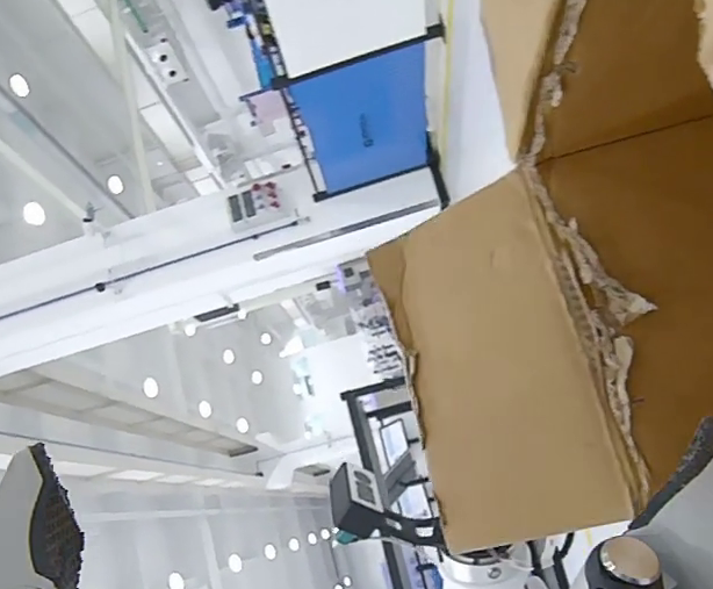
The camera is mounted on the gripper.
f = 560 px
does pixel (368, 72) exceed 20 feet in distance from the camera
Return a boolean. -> False
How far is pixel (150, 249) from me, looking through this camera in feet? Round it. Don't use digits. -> Eighteen feet.
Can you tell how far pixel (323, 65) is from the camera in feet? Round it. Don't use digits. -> Thirteen feet.
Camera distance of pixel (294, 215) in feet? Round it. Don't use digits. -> Eighteen feet.
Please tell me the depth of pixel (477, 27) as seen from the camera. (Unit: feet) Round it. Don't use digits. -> Ten feet.
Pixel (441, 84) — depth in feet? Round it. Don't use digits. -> Fourteen feet.
